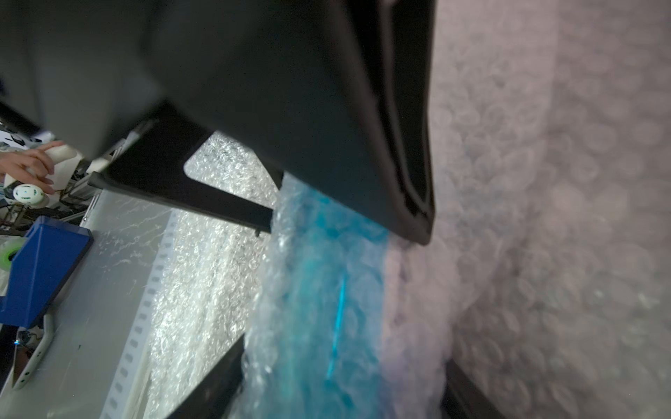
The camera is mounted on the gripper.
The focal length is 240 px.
remaining fingertip advance to the bubble wrap sheet near (210, 282) (cm) ... 8
required lateral move for the bubble wrap sheet near (210, 282) ... left
